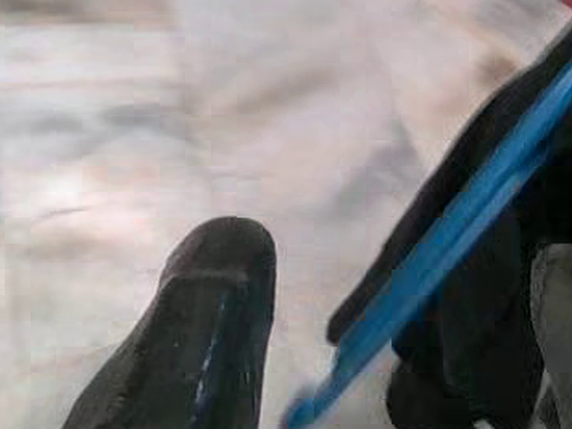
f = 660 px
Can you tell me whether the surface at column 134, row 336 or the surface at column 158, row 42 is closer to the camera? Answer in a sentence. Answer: For the surface at column 134, row 336 versus the surface at column 158, row 42, closer to the camera is the surface at column 134, row 336.
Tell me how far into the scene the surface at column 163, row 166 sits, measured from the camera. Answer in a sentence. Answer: The depth of the surface at column 163, row 166 is 917 millimeters.
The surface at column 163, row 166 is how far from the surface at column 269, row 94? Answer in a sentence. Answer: A straight line from the surface at column 269, row 94 to the surface at column 163, row 166 would be 195 millimeters long.
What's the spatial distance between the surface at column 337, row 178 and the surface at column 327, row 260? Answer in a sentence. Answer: The surface at column 327, row 260 lies at a distance from the surface at column 337, row 178 of about 126 millimeters.
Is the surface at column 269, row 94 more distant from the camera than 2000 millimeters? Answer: no
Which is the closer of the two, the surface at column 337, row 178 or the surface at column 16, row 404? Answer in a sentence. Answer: Checking the surface at column 337, row 178 against the surface at column 16, row 404, the one with less depth is the surface at column 16, row 404.
